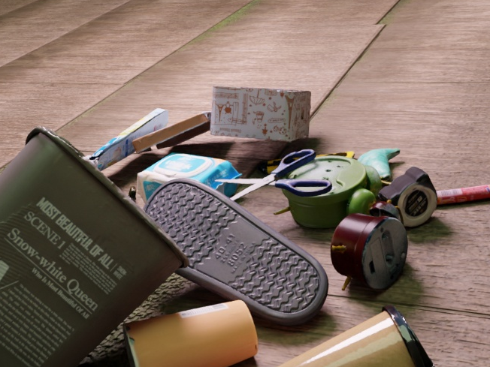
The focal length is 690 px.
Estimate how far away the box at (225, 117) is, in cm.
111.2
